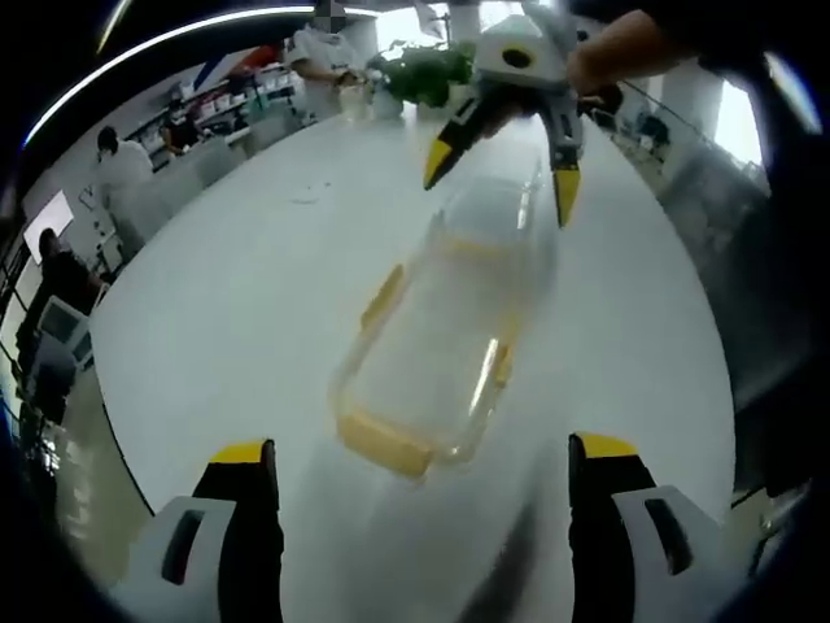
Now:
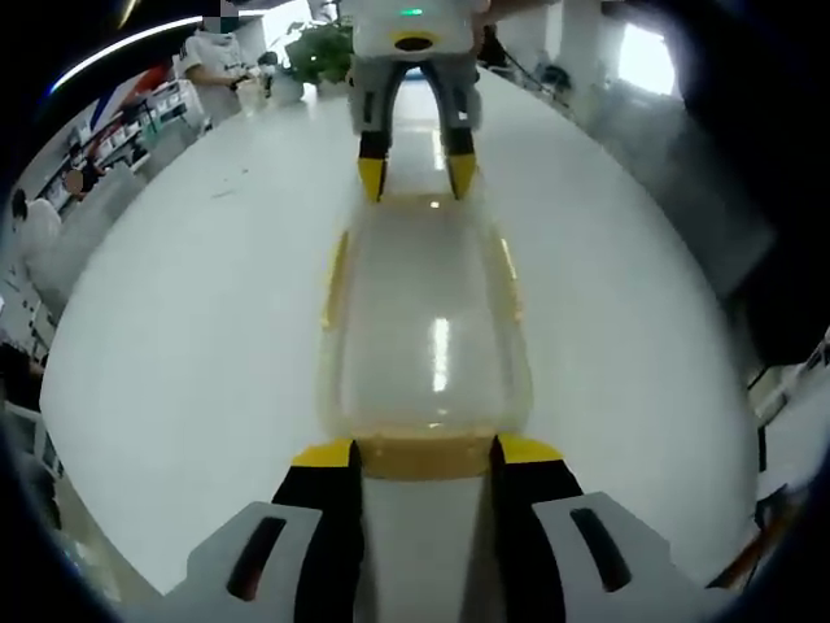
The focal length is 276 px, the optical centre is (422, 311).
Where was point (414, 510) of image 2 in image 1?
[361, 499]
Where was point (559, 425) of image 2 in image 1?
[500, 482]
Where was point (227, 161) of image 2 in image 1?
[317, 167]
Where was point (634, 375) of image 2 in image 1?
hidden
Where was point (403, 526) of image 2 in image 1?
[349, 507]
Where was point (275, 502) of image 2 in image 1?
on the gripper
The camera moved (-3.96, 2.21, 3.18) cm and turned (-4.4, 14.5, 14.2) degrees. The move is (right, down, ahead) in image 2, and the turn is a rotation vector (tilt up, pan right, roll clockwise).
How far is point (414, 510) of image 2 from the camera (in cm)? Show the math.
Match in image 1: (361, 499)
Lens distortion: too large to triangulate
Estimated depth ≈ 10.4 cm
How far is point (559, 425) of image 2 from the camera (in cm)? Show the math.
Match in image 1: (500, 482)
Lens distortion: too large to triangulate
Estimated depth ≈ 12.4 cm
